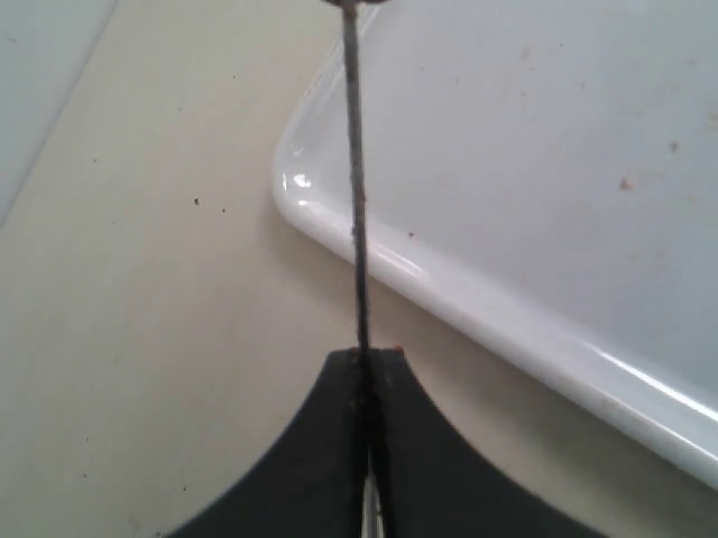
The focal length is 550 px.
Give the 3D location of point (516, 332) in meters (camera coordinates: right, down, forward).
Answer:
(0.048, 0.027, 0.168)

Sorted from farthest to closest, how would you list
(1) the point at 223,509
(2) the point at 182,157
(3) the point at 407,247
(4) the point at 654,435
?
1. (2) the point at 182,157
2. (3) the point at 407,247
3. (4) the point at 654,435
4. (1) the point at 223,509

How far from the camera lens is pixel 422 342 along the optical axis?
188 mm

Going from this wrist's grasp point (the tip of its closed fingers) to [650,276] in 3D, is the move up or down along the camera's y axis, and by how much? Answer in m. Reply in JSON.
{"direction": "up", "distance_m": 0.023}

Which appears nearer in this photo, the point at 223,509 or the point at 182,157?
the point at 223,509

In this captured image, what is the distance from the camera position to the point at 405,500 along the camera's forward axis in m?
0.065

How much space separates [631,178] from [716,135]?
24 mm

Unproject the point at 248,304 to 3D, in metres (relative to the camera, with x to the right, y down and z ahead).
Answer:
(-0.046, 0.025, 0.232)

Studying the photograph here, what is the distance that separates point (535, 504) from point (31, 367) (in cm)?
30.4

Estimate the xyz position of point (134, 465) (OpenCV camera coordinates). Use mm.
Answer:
(-96, 95, 240)

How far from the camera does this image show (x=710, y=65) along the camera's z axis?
16.4 cm

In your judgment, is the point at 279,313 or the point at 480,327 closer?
the point at 480,327

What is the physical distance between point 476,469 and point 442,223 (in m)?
0.128

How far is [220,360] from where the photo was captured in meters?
0.231

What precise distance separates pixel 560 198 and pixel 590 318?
0.039 metres

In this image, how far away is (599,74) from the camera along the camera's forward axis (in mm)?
180

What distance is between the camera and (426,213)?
0.652 ft

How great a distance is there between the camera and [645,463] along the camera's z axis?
0.147 meters

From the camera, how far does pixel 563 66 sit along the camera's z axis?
18.7 cm

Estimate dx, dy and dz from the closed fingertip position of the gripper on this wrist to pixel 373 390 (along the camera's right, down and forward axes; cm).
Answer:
(0.1, -0.5, -1.9)

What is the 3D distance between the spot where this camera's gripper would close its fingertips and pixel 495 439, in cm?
6.8

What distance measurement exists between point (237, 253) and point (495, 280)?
11.7 centimetres

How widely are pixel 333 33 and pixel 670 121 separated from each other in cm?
14.5

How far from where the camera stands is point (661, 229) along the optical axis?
0.159 meters

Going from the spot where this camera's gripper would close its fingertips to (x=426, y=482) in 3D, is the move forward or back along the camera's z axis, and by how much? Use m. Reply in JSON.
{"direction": "back", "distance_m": 0.050}

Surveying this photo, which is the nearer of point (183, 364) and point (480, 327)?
point (480, 327)

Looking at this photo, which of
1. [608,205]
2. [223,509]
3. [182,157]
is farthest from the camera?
[182,157]
